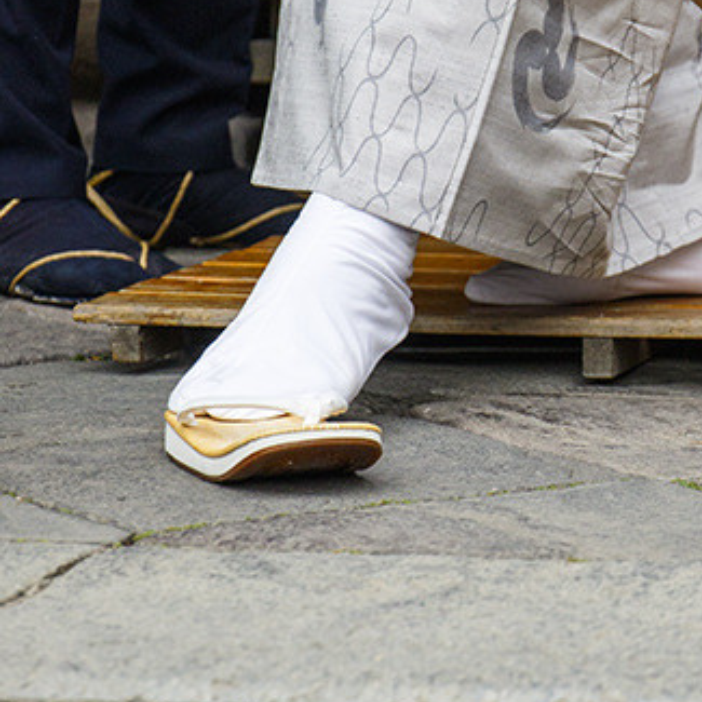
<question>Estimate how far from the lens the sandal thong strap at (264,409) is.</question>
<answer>173 centimeters</answer>
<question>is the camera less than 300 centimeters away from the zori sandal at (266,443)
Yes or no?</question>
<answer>Yes</answer>
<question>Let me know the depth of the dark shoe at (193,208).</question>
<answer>243 centimeters</answer>
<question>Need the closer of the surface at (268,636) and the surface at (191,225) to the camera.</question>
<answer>The surface at (268,636)</answer>
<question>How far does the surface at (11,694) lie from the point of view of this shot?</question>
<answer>137 centimeters</answer>
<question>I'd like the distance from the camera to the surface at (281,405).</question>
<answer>173 centimeters</answer>
